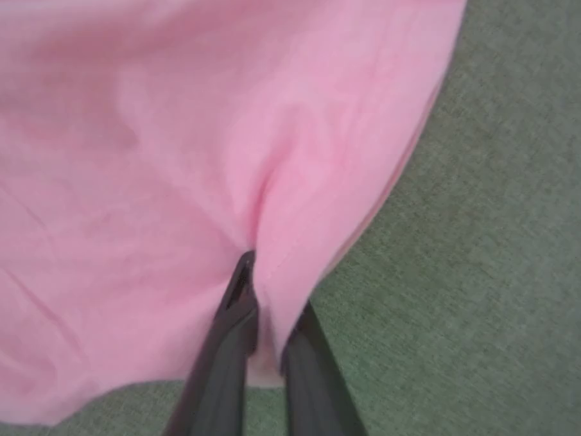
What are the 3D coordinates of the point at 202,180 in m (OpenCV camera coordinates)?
(-0.027, -0.012, 0.097)

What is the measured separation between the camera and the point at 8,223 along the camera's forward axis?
9.0 centimetres

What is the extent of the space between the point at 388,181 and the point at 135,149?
80mm

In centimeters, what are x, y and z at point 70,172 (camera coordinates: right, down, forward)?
(-6.8, -1.4, 9.3)

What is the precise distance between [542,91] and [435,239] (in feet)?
0.234

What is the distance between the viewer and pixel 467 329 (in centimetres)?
11.6

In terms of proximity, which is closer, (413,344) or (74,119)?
(74,119)

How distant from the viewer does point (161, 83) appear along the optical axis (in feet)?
0.309

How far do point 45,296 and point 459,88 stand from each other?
154mm

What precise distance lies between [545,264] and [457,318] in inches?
1.62

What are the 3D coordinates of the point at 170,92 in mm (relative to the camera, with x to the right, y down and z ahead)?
(-37, -39, 95)

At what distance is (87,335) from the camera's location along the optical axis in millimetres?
91

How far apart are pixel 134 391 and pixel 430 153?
0.127 m

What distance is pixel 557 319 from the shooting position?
0.125 metres

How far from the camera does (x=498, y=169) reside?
0.117 m

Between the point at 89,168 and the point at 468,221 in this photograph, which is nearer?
the point at 89,168

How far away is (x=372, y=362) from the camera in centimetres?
10.9

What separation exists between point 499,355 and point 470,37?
115 mm

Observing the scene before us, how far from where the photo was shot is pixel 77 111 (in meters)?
0.091

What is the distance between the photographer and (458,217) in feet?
0.372

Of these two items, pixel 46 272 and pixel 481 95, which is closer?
pixel 46 272
